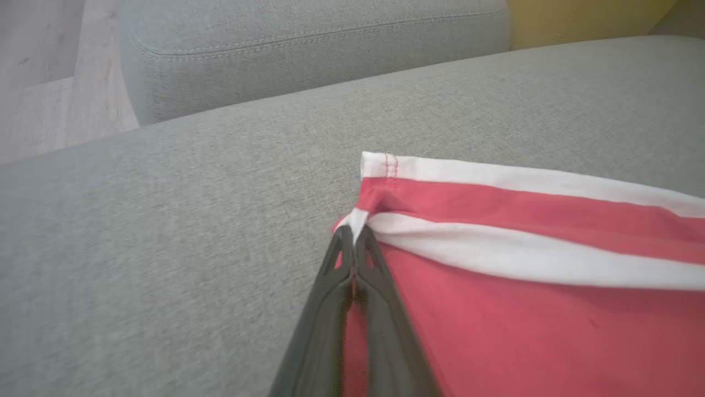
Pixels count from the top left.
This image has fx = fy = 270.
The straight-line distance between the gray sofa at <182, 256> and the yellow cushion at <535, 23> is 59.1 cm.
